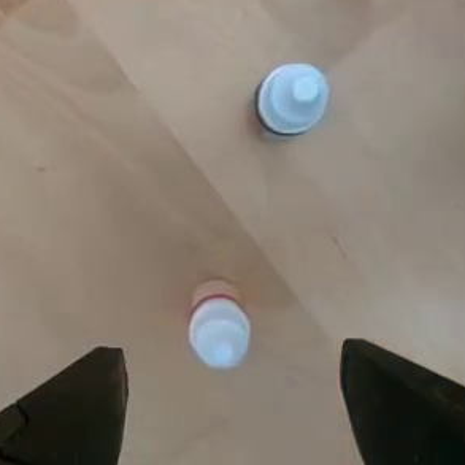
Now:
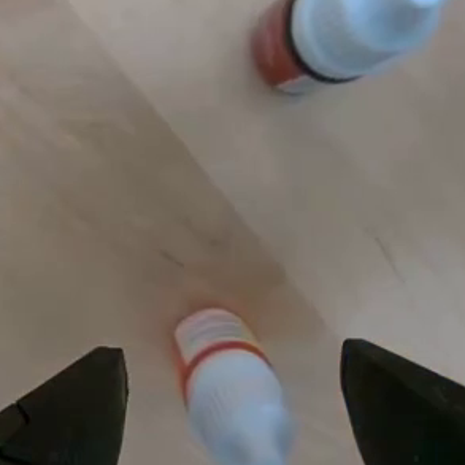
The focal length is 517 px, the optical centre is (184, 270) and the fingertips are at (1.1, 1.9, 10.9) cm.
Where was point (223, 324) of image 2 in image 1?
[221, 289]
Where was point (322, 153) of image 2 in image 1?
[296, 179]
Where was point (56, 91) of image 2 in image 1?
[127, 140]
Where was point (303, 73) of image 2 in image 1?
[268, 131]
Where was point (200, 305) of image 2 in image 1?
[208, 277]
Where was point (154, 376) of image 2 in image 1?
[176, 327]
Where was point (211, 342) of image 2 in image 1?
[210, 297]
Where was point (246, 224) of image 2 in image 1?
[242, 225]
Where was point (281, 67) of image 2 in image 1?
[258, 127]
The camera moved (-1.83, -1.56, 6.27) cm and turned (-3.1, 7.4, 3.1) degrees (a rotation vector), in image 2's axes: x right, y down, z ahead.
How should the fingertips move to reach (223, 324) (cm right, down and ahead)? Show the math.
In image 1: (221, 289)
Lens distortion: small
Without the rotation = (221, 289) rotated by (3.1, -7.4, -3.1) degrees = (154, 261)
Shift in x = 154 - 223 = -69 px
Pixels from centre = 154 - 184 = -30 px
Depth = (focal length * move right - pixels from centre * move ahead) / shift = (517 * (-1.83) - (-30) * 6.27) / (-69) = (-946.11 - (-188.1)) / (-69) = -758.01 / (-69) = 11.0 cm
Right of the camera = (x - centre x) * depth / focal length = (223 - 184) * 11.0 / 517 = 0.8 cm
Down from the camera = (y - centre y) * depth / focal length = (324 - 270) * 11.0 / 517 = 1.1 cm
Offset = (right, down, depth) - fingertips = (0.8, 1.1, 11.0) - (1.1, 1.9, 10.9) = (-0.3, -0.8, 0.1) cm
Between the fingers? yes
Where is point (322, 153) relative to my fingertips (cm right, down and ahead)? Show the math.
In image 1: (296, 179)
Lens distortion: small
Without the rotation = (296, 179) rotated by (3.1, -7.4, -3.1) degrees = (223, 148)
Shift in x = 223 - 322 = -99 px
Pixels from centre = 223 - 184 = 39 px
Depth = (focal length * move right - pixels from centre * move ahead) / shift = (517 * (-1.83) - 39 * 6.27) / (-99) = (-946.11 - 244.53) / (-99) = -1190.64 / (-99) = 12.0 cm
Right of the camera = (x - centre x) * depth / focal length = (322 - 184) * 12.0 / 517 = 3.2 cm
Down from the camera = (y - centre y) * depth / focal length = (153 - 270) * 12.0 / 517 = -2.7 cm
Offset = (right, down, depth) - fingertips = (3.2, -2.7, 12.0) - (1.1, 1.9, 10.9) = (2.1, -4.6, 1.1) cm
Between the fingers? no
